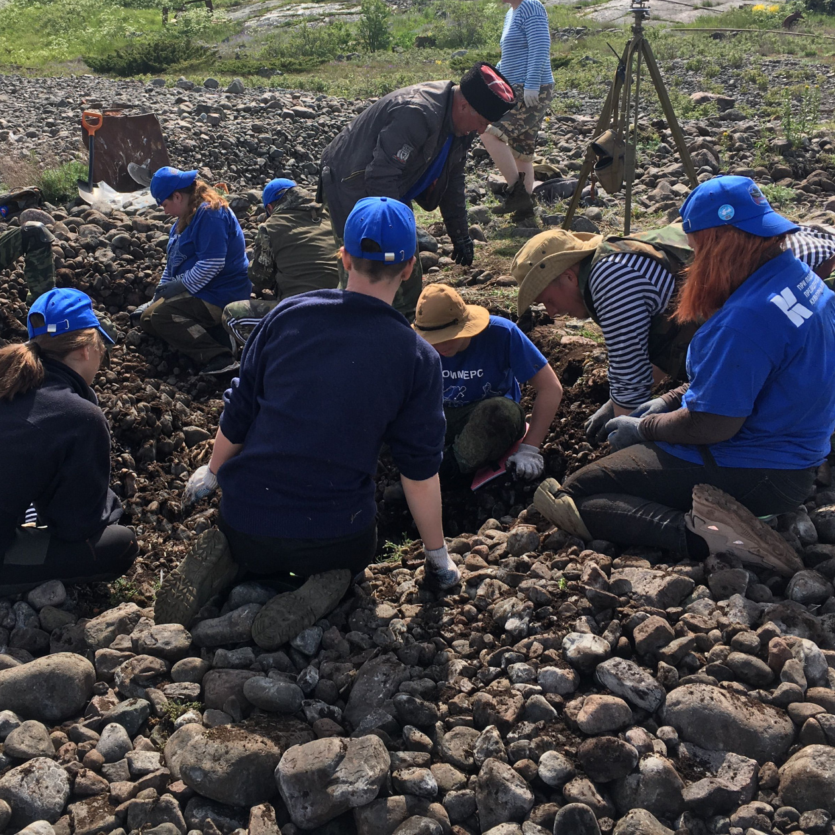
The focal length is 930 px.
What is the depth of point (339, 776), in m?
2.35
